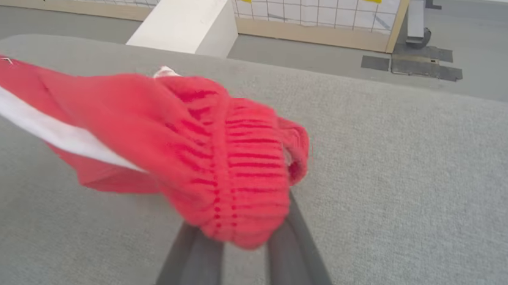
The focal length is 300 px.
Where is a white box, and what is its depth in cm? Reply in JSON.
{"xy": [188, 26], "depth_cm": 82.8}
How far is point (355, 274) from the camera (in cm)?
24.1
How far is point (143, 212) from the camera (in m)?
0.300
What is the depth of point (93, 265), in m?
0.280
